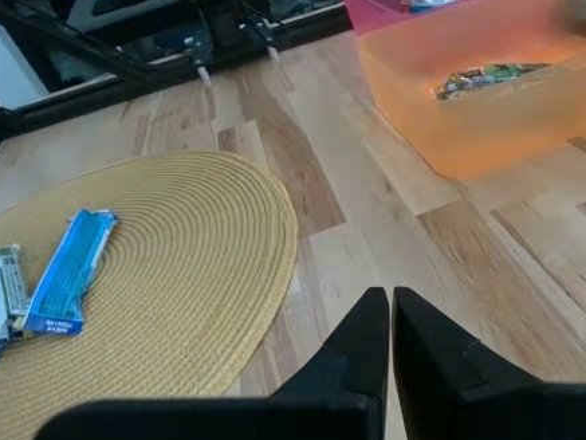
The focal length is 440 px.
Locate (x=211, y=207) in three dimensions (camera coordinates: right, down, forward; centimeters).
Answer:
(-6.5, -1.0, 37.6)

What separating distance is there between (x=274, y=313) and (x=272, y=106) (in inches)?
12.30

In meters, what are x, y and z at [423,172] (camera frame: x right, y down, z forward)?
(0.098, -0.036, 0.326)

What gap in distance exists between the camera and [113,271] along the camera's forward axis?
345mm

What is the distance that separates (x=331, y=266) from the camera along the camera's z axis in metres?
0.28

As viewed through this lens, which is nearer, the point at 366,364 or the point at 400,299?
the point at 366,364

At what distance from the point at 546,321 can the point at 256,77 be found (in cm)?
50.3

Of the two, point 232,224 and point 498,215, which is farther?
point 232,224

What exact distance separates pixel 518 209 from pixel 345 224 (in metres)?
0.11

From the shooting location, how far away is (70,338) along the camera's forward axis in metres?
0.30

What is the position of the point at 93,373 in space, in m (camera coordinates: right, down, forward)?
(-0.113, 0.088, 0.267)

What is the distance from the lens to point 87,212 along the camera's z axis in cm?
38.0

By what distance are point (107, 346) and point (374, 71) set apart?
0.29m

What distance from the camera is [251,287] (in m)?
0.28

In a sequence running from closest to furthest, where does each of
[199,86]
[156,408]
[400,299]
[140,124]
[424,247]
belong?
[156,408] → [400,299] → [424,247] → [140,124] → [199,86]

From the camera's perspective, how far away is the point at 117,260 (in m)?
0.35

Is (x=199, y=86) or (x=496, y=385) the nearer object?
(x=496, y=385)

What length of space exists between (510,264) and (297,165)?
20.8 centimetres

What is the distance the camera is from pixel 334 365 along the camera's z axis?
0.07 meters

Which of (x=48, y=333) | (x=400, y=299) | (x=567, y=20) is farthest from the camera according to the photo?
(x=567, y=20)

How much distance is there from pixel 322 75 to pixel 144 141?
22.2cm

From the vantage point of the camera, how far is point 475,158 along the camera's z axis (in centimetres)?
29.8

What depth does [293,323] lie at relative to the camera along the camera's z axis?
0.25m
